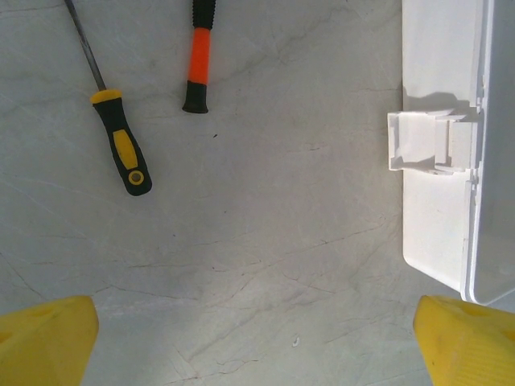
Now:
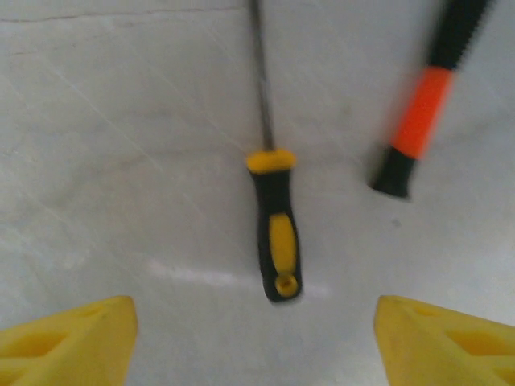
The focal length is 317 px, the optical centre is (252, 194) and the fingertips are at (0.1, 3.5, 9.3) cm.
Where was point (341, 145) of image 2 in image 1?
[157, 86]
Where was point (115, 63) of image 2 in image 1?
out of view
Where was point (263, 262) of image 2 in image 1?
[119, 167]
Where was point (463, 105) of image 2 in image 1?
[233, 51]
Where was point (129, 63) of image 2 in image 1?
out of view
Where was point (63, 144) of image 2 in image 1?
out of view
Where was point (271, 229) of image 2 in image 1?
[115, 140]
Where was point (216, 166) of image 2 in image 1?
[72, 109]
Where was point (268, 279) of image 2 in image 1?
[125, 179]
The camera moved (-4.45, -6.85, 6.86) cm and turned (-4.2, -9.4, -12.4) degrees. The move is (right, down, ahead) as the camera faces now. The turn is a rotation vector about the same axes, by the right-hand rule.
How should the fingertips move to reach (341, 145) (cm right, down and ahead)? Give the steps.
In image 1: (157, 86)
Lens distortion: small
With the camera's turn undone = (157, 86) rotated by (4.2, 9.4, 12.4) degrees = (237, 51)
Shift in x = 237 - 341 = -104 px
Pixels from centre = 237 - 252 = -15 px
Depth = (focal length * move right - pixels from centre * move ahead) / shift = (317 * (-4.45) - (-15) * 6.86) / (-104) = (-1410.65 - (-102.9)) / (-104) = -1307.75 / (-104) = 12.6 cm
Right of the camera = (x - centre x) * depth / focal length = (341 - 252) * 12.6 / 317 = 3.5 cm
Down from the camera = (y - centre y) * depth / focal length = (145 - 194) * 12.6 / 317 = -1.9 cm
Offset = (right, down, depth) - fingertips = (3.5, -1.9, 12.6) - (0.1, 3.5, 9.3) = (3.4, -5.4, 3.3) cm
Between the fingers? no
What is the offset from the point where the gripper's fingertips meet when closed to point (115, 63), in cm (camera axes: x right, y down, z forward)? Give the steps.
In image 1: out of view, so can't triangulate
Depth: about 9.8 cm
Right of the camera = (x - centre x) * depth / focal length = (115 - 252) * 9.8 / 317 = -4.2 cm
Down from the camera = (y - centre y) * depth / focal length = (63 - 194) * 9.8 / 317 = -4.0 cm
Offset = (right, down, depth) - fingertips = (-4.2, -4.0, 9.8) - (0.1, 3.5, 9.3) = (-4.3, -7.5, 0.5) cm
Between the fingers? no
